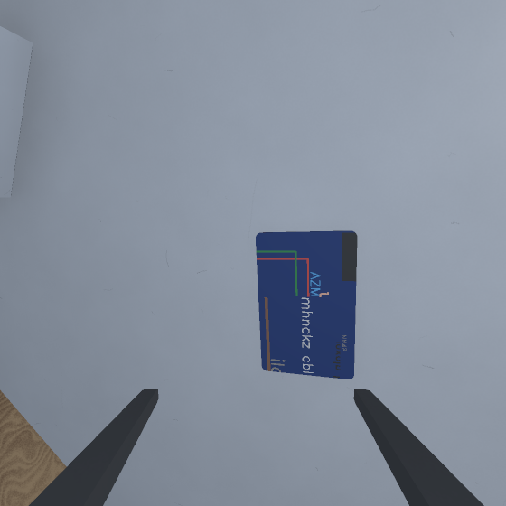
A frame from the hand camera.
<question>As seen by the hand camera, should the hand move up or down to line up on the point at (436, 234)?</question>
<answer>up</answer>
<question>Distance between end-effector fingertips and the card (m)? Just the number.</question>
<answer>0.072</answer>
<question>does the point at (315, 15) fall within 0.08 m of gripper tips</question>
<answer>No</answer>
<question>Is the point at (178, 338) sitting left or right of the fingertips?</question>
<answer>left</answer>
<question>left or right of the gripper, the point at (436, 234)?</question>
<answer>right</answer>
